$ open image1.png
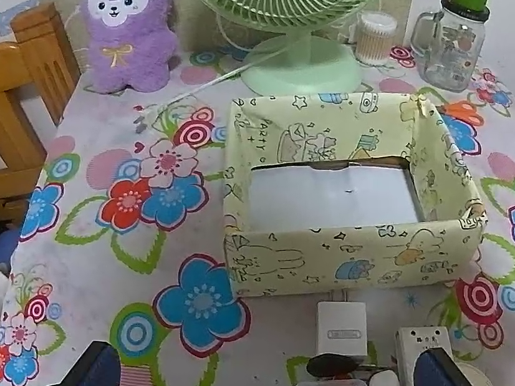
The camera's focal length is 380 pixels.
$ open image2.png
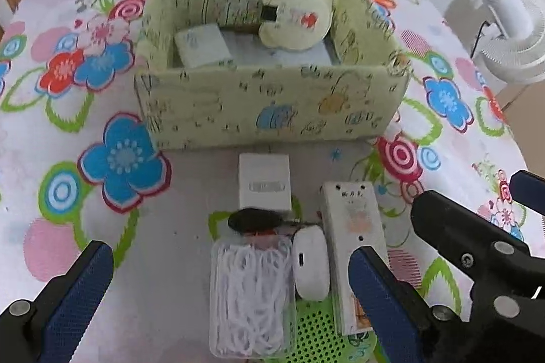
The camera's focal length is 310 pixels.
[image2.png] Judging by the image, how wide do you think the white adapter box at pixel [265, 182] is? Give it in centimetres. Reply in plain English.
The breadth of the white adapter box at pixel [265, 182] is about 3.9 centimetres.
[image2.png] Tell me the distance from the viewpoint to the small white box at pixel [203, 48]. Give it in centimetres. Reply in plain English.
The camera is separated from the small white box at pixel [203, 48] by 27.4 centimetres.
